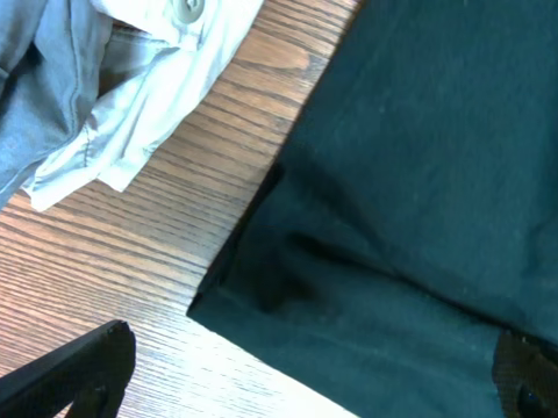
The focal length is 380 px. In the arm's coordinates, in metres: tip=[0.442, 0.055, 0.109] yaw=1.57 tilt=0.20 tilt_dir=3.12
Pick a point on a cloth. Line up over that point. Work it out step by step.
Cloth: at (469, 208)
Where the gripper would land: (314, 218)
Error right in the picture ≈ 0.084 m
Error up in the picture ≈ 0.007 m
Picture right, in the arm's axes = (cos(yaw), sin(yaw)) = (cos(1.57), sin(1.57)) = (0.001, 1.000)
Picture up, in the arm's axes = (-sin(yaw), cos(yaw)) = (-1.000, 0.001)
Move = error right × picture right + error up × picture up = 0.084 × (0.001, 1.000) + 0.007 × (-1.000, 0.001) = (-0.007, 0.084) m
New position = tip + move = (0.442, 0.055) + (-0.007, 0.084) = (0.435, 0.139) m
Length of the move = √((-0.007)² + 0.084²) = 0.084 m
Lined up to begin with (within 0.02 m)? 0.084 ≥ 0.02, so no
